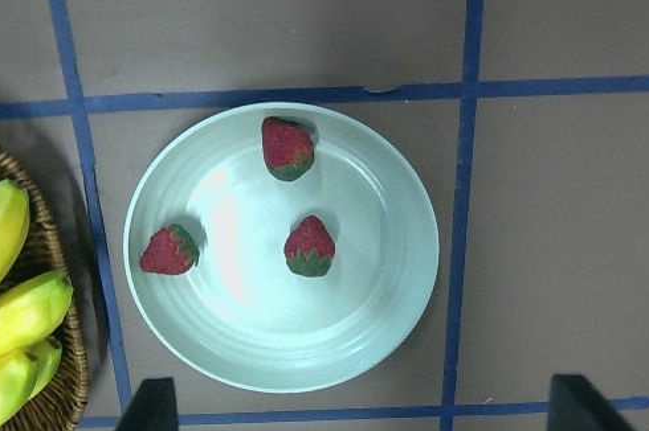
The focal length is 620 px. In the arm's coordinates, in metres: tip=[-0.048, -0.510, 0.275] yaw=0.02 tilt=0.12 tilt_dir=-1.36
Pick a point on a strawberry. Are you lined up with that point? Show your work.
Strawberry: pixel (310, 249)
Going straight down, the gripper lands at: (333, 178)
Offset right in the image ≈ -0.015 m
Offset up in the image ≈ -0.037 m
Image right, in the arm's axes = (cos(yaw), sin(yaw)) = (cos(0.02), sin(0.02)) = (1.000, 0.020)
Image up, in the arm's axes = (-sin(yaw), cos(yaw)) = (-0.020, 1.000)
Move = offset right × image right + offset up × image up = -0.015 × (1.000, 0.020) + (-0.037) × (-0.020, 1.000) = (-0.014, -0.037) m
Goal = tip + move = (-0.048, -0.510) + (-0.014, -0.037) = (-0.062, -0.547) m
Length of the move = √((-0.014)² + (-0.037)²) = 0.040 m
Lined up (within 0.02 m)? 0.040 ≥ 0.02, so no
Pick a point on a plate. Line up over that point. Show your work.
Plate: pixel (257, 325)
Going straight down, the gripper lands at: (333, 178)
Offset right in the image ≈ -0.053 m
Offset up in the image ≈ -0.102 m
Image right, in the arm's axes = (cos(yaw), sin(yaw)) = (cos(0.02), sin(0.02)) = (1.000, 0.020)
Image up, in the arm's axes = (-sin(yaw), cos(yaw)) = (-0.020, 1.000)
Move = offset right × image right + offset up × image up = -0.053 × (1.000, 0.020) + (-0.102) × (-0.020, 1.000) = (-0.051, -0.103) m
Goal = tip + move = (-0.048, -0.510) + (-0.051, -0.103) = (-0.099, -0.613) m
Length of the move = √((-0.051)² + (-0.103)²) = 0.115 m
Lined up already (within 0.02 m)? 0.115 ≥ 0.02, so no
